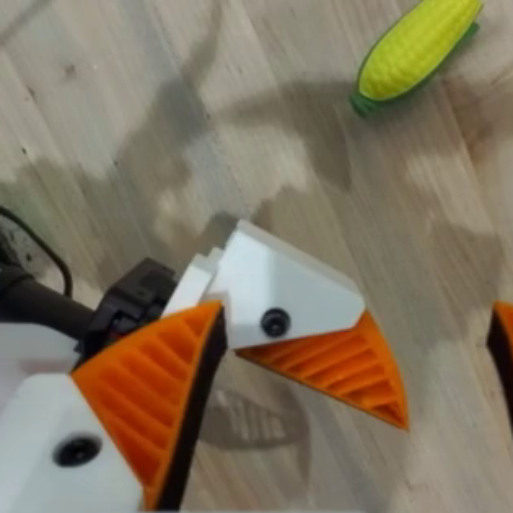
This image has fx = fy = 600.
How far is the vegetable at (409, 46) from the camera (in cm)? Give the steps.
Physical span ≈ 3.4 cm
Edges: (390, 28), (435, 71)
Apparent span = sqrt((435 - 390)^2 + (71 - 28)^2) = 62 px
Depth = focal length * physical span / apparent span = 600 * 3.4 / 62 = 32.9 cm
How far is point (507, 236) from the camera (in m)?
0.38
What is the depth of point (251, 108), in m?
0.36
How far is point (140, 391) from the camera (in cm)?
13.9
